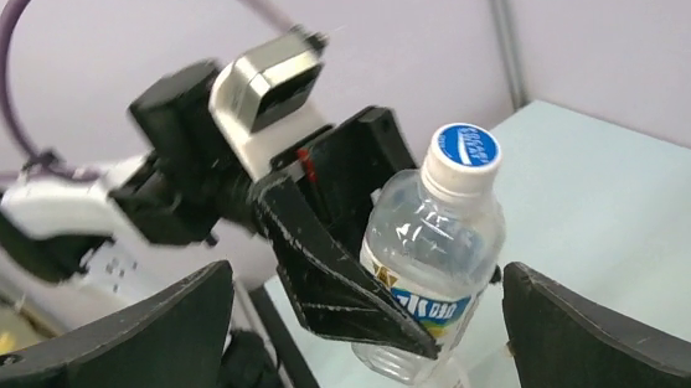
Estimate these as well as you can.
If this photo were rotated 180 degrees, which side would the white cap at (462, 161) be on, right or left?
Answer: Left.
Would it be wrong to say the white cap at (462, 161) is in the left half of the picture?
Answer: Yes.
